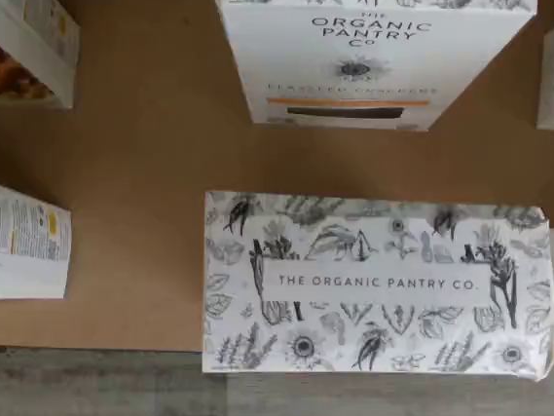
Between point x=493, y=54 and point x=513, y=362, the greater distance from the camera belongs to point x=493, y=54.
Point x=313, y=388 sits 17.6 inches from the camera.
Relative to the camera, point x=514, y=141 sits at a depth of 15.7 inches.
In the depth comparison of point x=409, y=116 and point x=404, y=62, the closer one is point x=404, y=62.
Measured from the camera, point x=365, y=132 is 15.7 inches away.
